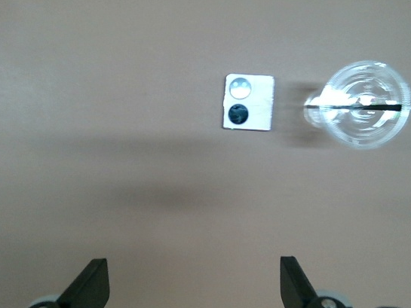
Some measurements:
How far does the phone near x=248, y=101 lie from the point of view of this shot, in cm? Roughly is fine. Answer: 46 cm
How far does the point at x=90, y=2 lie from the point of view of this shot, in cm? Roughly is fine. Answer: 46 cm
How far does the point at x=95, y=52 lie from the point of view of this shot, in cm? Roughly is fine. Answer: 47 cm
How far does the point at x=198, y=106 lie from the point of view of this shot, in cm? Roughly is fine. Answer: 47 cm
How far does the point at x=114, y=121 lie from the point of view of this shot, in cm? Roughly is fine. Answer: 48 cm
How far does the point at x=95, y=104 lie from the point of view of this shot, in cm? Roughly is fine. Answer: 48 cm
